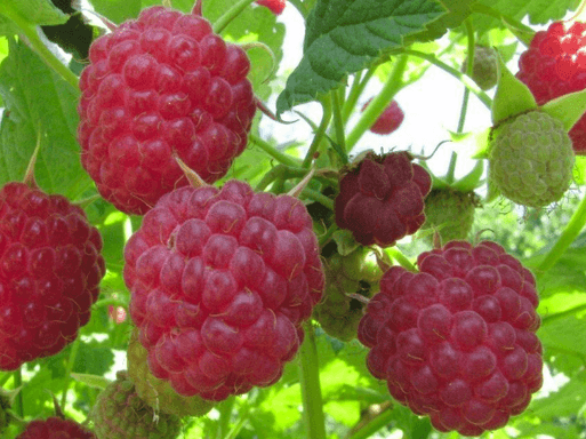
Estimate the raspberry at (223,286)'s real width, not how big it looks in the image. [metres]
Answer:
0.023 metres
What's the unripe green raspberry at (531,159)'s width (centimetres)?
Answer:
1.2 centimetres
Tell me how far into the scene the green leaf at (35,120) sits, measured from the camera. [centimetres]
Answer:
17.2 centimetres
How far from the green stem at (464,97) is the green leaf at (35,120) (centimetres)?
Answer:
6.7 centimetres
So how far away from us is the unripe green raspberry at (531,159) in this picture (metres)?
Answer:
0.159 metres
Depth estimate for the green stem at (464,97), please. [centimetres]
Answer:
19.1 centimetres
